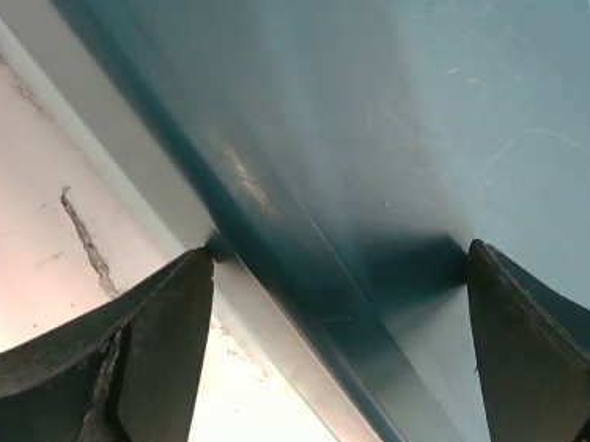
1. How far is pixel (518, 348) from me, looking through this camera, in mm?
Estimated at 103 mm.
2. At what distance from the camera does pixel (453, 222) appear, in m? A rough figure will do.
Close to 0.15 m.
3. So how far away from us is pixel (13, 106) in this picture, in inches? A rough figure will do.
That's 10 in.
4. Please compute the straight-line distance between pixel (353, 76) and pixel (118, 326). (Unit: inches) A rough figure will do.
Approximately 3 in.
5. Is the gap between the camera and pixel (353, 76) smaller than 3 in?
No.
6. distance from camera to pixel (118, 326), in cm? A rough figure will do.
Estimated at 10 cm.
